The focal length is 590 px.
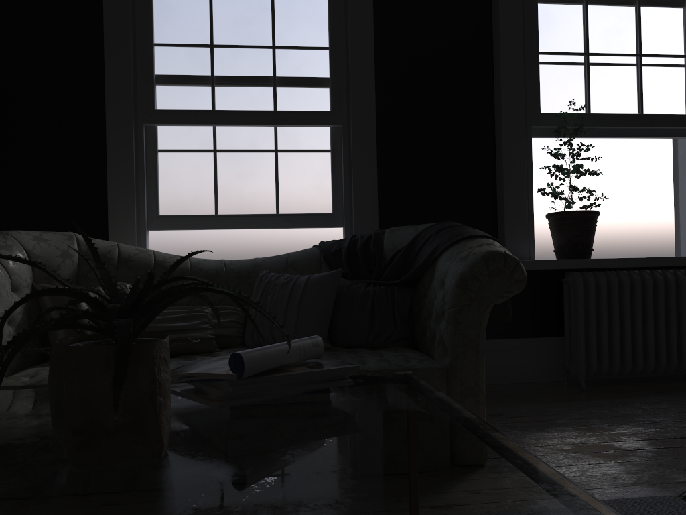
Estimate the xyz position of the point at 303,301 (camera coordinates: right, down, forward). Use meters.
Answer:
(-0.21, 0.17, 3.20)

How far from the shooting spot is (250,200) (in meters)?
4.21

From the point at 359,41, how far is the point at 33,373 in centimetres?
299

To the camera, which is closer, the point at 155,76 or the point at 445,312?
the point at 445,312

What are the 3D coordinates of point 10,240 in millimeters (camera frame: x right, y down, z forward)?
(-1721, -150, 3073)

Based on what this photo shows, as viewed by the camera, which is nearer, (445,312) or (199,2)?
(445,312)

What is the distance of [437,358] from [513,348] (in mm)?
1821

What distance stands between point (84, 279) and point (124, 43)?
171cm

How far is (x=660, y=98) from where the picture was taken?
179 inches

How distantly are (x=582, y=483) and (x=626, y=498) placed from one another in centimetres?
20

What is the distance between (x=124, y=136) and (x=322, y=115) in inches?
53.4

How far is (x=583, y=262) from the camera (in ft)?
13.9

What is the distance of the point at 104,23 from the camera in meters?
3.99

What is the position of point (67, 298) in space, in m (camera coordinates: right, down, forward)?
(-1.42, 0.15, 3.06)

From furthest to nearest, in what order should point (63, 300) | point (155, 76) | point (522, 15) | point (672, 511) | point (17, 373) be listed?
point (522, 15) → point (155, 76) → point (63, 300) → point (17, 373) → point (672, 511)

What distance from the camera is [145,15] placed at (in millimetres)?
4052

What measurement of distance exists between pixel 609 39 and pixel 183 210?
3418mm

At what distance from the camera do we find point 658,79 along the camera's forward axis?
454 centimetres

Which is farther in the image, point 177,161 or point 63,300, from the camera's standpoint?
point 177,161

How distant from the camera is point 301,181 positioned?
426 centimetres

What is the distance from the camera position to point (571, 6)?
446 centimetres

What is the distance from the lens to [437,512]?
0.73 meters

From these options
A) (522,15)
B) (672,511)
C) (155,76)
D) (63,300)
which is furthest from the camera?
(522,15)
